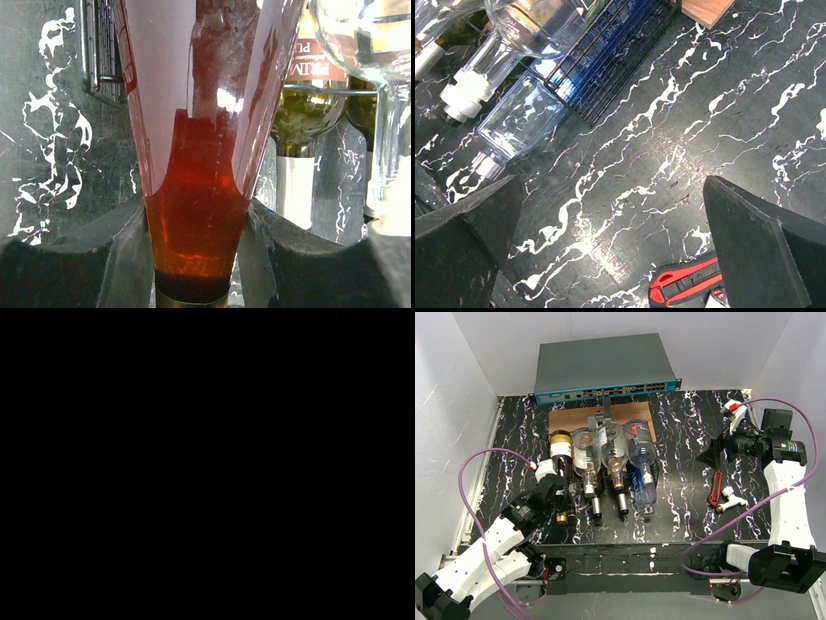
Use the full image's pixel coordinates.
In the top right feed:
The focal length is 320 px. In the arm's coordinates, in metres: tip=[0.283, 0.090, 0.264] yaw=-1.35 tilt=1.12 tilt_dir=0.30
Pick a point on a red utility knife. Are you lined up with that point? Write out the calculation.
Red utility knife: at (684, 282)
Spot straight below the gripper: (647, 203)
Gap right in the picture ~ 0.040 m
Gap up in the picture ~ -0.085 m
Picture right, in the arm's axes = (cos(yaw), sin(yaw)) = (cos(-1.35), sin(-1.35)) = (0.219, -0.976)
Picture up, in the arm's axes = (-sin(yaw), cos(yaw)) = (0.976, 0.219)
Move = gap right * picture right + gap up * picture up = 0.040 * (0.219, -0.976) + (-0.085) * (0.976, 0.219) = (-0.074, -0.058) m
Goal = tip + move = (0.283, 0.090) + (-0.074, -0.058) = (0.209, 0.032) m
Length of the move = sqrt((-0.074)**2 + (-0.058)**2) = 0.094 m
Lined up (within 0.02 m)? 0.094 >= 0.02, so no
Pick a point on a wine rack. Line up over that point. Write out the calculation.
Wine rack: at (613, 77)
Spot straight below the gripper: (647, 203)
Gap right in the picture ~ -0.038 m
Gap up in the picture ~ 0.164 m
Picture right, in the arm's axes = (cos(yaw), sin(yaw)) = (cos(-1.35), sin(-1.35)) = (0.219, -0.976)
Picture up, in the arm's axes = (-sin(yaw), cos(yaw)) = (0.976, 0.219)
Move = gap right * picture right + gap up * picture up = -0.038 * (0.219, -0.976) + 0.164 * (0.976, 0.219) = (0.152, 0.073) m
Goal = tip + move = (0.283, 0.090) + (0.152, 0.073) = (0.435, 0.163) m
Length of the move = sqrt(0.152**2 + 0.073**2) = 0.169 m
Already lined up (within 0.02 m)? 0.169 >= 0.02, so no
